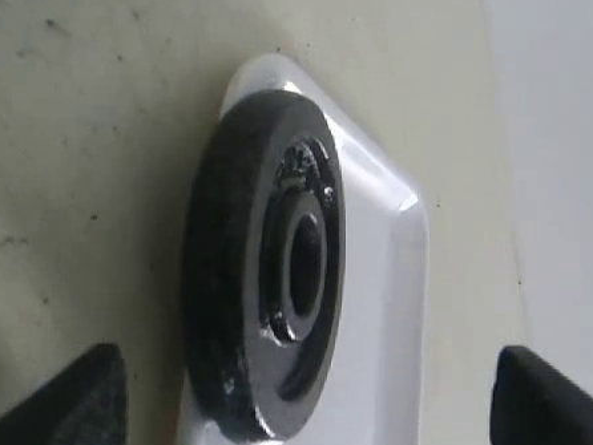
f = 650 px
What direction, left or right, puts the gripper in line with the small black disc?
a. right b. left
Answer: b.
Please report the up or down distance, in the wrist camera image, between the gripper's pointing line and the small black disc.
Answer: Up by 0.4 in.
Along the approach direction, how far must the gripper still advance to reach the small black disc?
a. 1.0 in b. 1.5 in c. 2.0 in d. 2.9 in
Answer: b.
